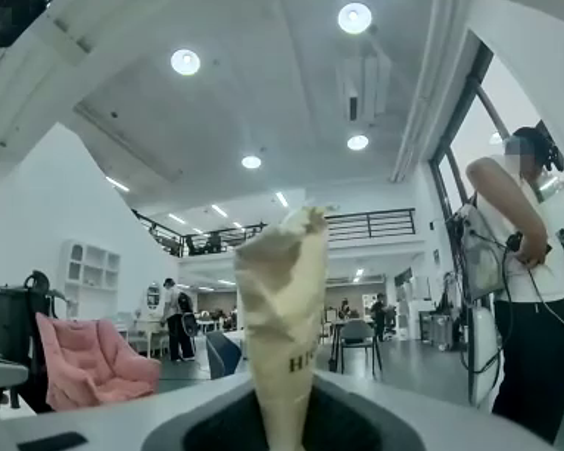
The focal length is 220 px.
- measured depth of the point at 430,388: 5.4ft
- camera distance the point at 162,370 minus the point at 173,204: -19.0ft
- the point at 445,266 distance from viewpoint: 13.7ft
